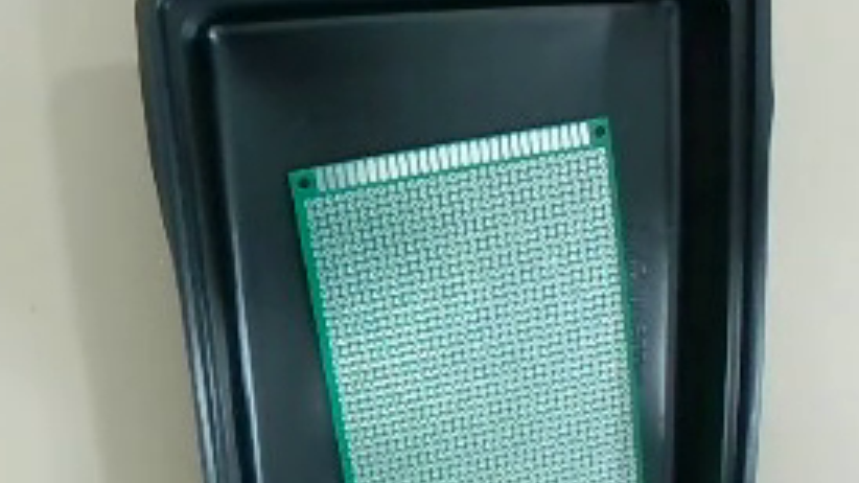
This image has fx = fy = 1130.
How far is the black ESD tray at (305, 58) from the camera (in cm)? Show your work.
Real span ≈ 13.2 cm
Edges: (190, 352), (759, 303)
Span in pixels = sqrt((759 - 190)^2 + (352 - 303)^2) = 571 px
Distance from the camera = focal length * real span / span in pixels = 1130 * 13.2 / 571 = 26.1 cm
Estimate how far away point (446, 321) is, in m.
0.279
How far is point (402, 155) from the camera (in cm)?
26.5
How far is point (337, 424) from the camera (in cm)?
28.6
